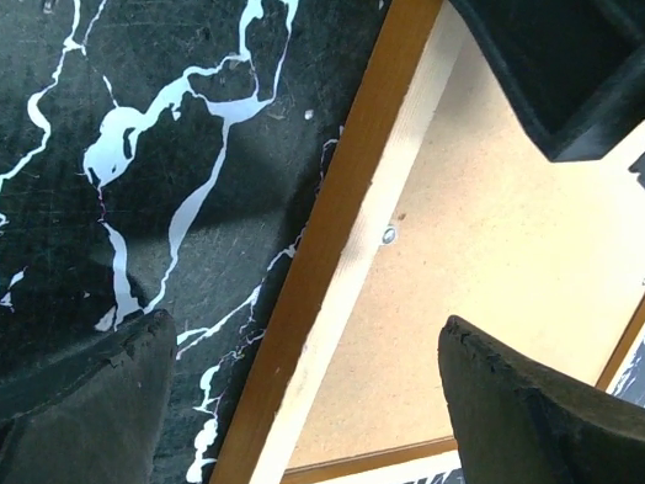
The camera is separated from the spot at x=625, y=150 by 273 millimeters.
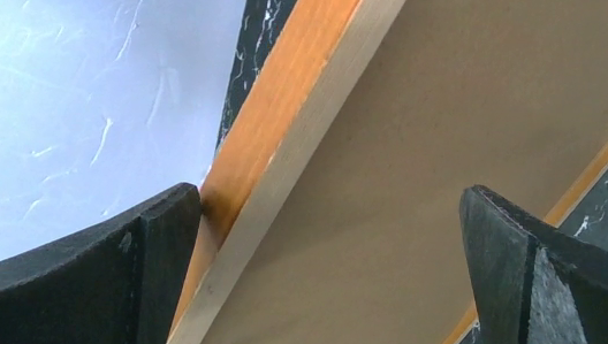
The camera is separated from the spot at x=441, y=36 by 154 millimeters.
